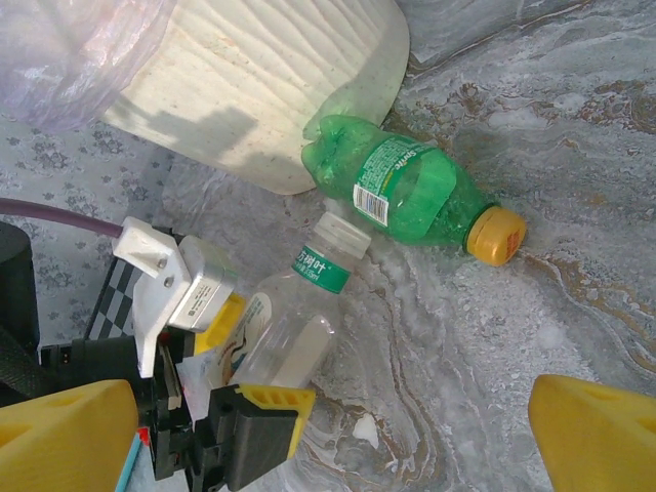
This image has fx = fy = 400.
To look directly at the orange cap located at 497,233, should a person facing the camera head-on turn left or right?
Left
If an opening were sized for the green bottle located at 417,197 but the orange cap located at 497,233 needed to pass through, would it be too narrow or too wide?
Too wide
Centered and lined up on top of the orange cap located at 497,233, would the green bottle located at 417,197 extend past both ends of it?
Yes
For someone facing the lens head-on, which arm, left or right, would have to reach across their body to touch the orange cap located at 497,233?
Right
